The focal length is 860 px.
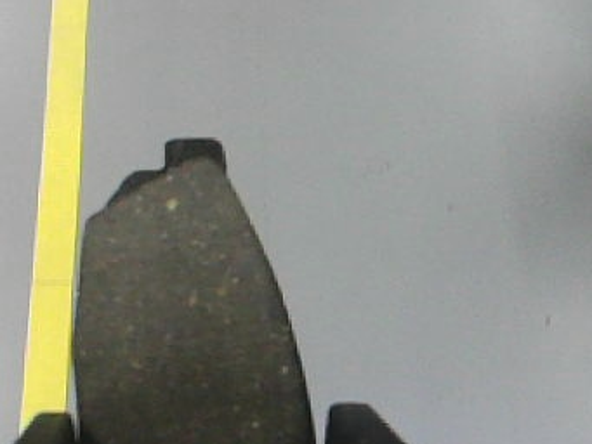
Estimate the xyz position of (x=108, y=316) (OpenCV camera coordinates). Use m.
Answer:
(-0.027, 0.014, 0.122)

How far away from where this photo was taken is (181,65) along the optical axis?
4.087 ft

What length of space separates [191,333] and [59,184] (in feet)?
3.503

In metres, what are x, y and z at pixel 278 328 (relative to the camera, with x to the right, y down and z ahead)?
(-0.002, 0.015, 0.123)

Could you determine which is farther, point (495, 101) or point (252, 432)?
point (495, 101)

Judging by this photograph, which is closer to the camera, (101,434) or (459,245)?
(101,434)

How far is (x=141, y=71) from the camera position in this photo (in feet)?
4.050

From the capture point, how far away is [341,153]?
1216 mm

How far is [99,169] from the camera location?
116.2 cm

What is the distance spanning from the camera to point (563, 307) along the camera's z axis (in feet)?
3.811

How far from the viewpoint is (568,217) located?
3.989ft

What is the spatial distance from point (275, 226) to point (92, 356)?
3.388 feet

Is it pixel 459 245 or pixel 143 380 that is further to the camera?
pixel 459 245

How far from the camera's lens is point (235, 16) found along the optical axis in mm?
1290

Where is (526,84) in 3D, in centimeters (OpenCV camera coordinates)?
(32.9, -19.8, 129.7)

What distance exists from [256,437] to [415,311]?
40.67 inches

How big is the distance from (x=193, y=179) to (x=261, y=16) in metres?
1.201

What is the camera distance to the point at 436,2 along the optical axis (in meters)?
1.339

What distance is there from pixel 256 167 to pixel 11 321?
39.0 cm

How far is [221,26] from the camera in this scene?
1.280 metres

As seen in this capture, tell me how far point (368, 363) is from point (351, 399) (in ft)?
0.174
